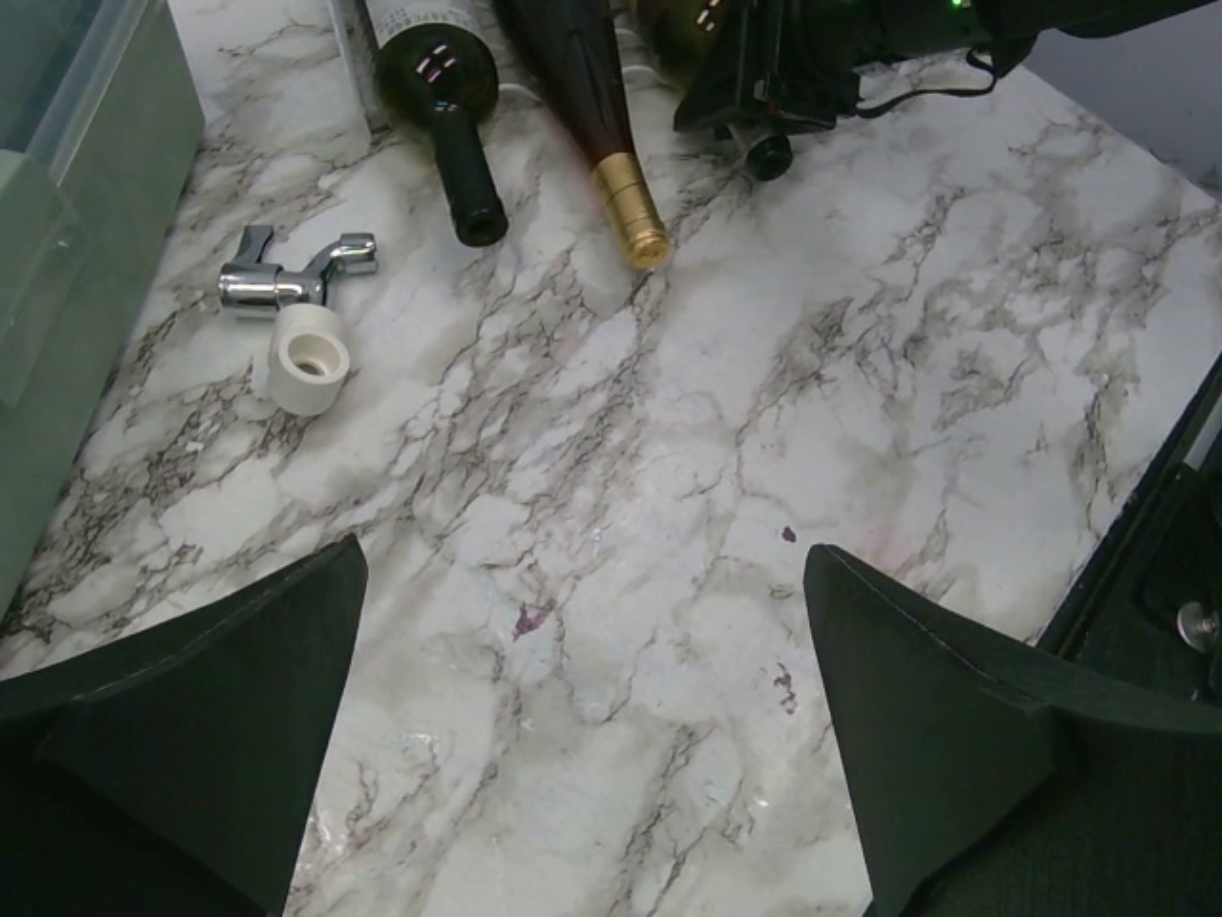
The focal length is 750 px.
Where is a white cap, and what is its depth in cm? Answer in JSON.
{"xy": [308, 362], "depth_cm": 37.2}
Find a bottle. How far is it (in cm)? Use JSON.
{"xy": [434, 67], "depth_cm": 41.9}
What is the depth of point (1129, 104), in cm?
60.2
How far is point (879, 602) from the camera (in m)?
0.11
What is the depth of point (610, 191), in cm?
43.7
